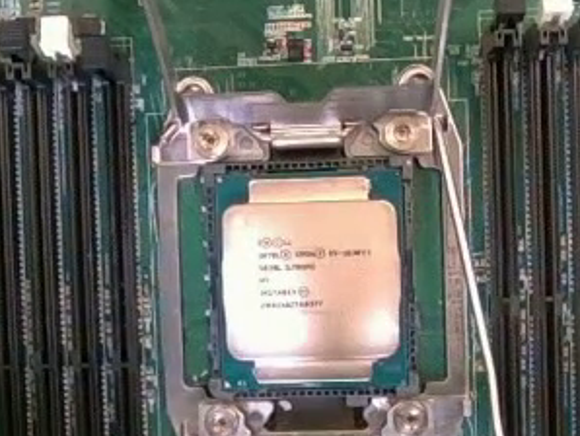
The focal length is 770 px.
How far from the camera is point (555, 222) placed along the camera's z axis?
188mm

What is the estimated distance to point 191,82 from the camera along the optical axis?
0.195 metres

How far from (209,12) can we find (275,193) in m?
0.050

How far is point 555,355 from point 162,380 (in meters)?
0.099

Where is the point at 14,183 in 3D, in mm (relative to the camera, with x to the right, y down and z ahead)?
(-71, -9, 196)

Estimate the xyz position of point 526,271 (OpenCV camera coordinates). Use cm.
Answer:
(5.8, 1.3, 18.9)

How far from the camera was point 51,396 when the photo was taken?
0.196 meters

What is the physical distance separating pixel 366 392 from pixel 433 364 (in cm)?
1.8

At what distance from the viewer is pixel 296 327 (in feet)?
0.612

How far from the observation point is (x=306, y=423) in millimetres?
190

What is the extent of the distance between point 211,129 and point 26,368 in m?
0.079

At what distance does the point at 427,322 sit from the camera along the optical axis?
0.623 ft

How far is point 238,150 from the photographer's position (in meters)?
0.190

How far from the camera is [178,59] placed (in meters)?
0.198

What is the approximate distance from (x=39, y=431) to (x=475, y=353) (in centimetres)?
11.4

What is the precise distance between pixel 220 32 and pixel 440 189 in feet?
0.224

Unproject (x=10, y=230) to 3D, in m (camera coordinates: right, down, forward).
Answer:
(-0.072, 0.003, 0.195)

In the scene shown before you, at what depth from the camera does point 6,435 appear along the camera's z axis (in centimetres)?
19.6
